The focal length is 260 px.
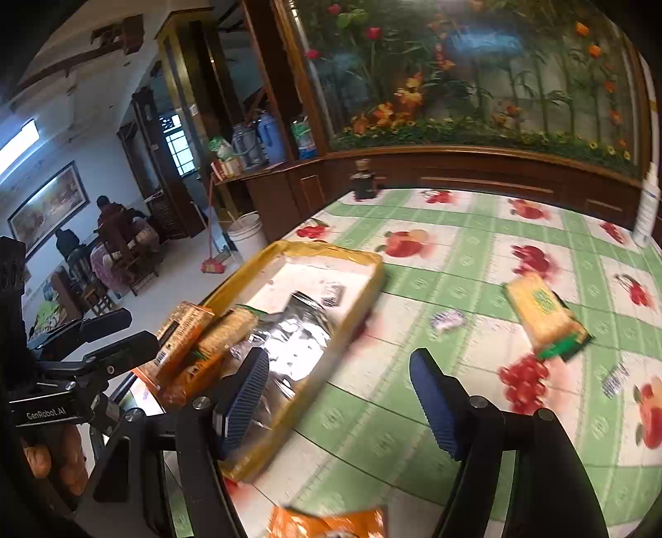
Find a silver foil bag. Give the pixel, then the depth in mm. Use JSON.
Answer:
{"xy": [298, 339], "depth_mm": 235}

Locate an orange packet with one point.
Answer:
[331,526]

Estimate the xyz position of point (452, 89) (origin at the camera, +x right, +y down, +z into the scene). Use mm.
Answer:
(517, -880, 807)

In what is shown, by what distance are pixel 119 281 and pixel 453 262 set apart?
3554 millimetres

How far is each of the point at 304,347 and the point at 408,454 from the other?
0.13 m

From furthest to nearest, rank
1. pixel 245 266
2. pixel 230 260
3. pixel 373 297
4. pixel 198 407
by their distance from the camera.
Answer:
pixel 230 260 > pixel 245 266 > pixel 373 297 > pixel 198 407

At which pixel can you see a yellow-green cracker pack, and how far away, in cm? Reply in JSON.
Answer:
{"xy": [542, 314], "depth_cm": 19.2}

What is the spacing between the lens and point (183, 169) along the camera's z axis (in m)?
4.00

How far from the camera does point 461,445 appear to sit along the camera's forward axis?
61 mm

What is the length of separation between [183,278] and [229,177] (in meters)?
1.20

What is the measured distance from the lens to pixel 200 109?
4.748 ft

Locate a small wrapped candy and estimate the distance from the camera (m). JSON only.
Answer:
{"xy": [447, 321], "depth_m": 0.239}

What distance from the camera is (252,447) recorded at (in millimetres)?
166

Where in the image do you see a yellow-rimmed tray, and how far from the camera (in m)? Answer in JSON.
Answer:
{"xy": [331, 248], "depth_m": 0.353}

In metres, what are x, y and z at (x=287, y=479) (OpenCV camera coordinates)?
(-0.042, 0.162, 0.164)

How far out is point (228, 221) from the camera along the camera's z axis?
215.2 centimetres

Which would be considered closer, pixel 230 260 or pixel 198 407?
pixel 198 407

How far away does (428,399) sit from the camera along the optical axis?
0.295 feet

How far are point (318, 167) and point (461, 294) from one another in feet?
4.38

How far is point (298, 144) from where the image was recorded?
4.509 feet

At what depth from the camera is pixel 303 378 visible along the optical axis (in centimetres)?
21.8
